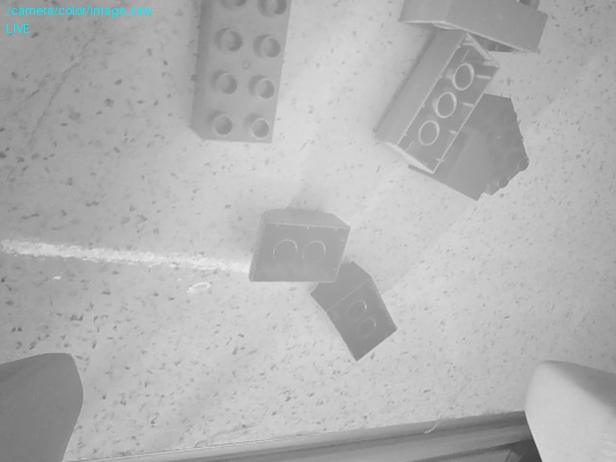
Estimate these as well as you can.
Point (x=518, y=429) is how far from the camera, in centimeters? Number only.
44.4
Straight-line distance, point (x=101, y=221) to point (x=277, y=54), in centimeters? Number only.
10.5
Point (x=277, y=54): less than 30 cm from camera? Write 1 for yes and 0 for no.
1
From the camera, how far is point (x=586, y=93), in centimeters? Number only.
29.8
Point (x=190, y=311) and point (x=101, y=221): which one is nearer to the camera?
point (x=101, y=221)
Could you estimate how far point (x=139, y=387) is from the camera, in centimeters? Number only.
23.7
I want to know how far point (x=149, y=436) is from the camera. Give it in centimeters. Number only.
25.2
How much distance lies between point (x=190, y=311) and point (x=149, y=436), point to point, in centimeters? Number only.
8.2
